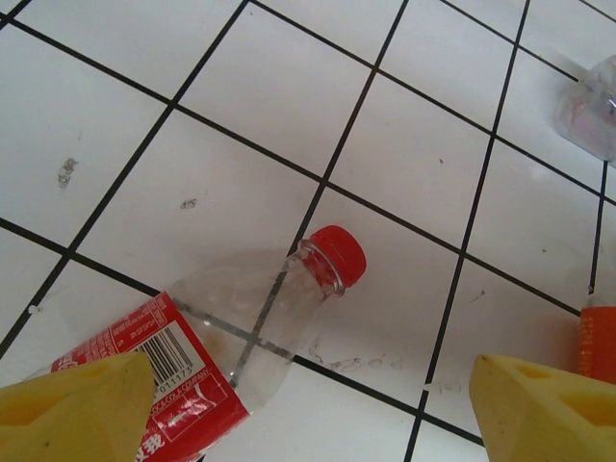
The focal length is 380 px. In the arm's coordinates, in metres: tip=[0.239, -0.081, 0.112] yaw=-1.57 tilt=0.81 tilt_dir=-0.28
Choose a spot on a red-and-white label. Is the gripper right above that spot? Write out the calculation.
Red-and-white label: pixel (197, 406)
Where the gripper would land: (250, 363)
Gap right in the image ≈ -0.025 m
Gap up in the image ≈ -0.013 m
Image right, in the arm's axes = (cos(yaw), sin(yaw)) = (cos(-1.57), sin(-1.57)) = (0.001, -1.000)
Image up, in the arm's axes = (-sin(yaw), cos(yaw)) = (1.000, 0.001)
Move = gap right × image right + gap up × image up = -0.025 × (0.001, -1.000) + (-0.013) × (1.000, 0.001) = (-0.013, 0.025) m
Goal = tip + move = (0.239, -0.081) + (-0.013, 0.025) = (0.226, -0.056) m
Distance to move = √((-0.013)² + 0.025²) = 0.028 m
Lined up (within 0.02 m)? 0.028 ≥ 0.02, so no
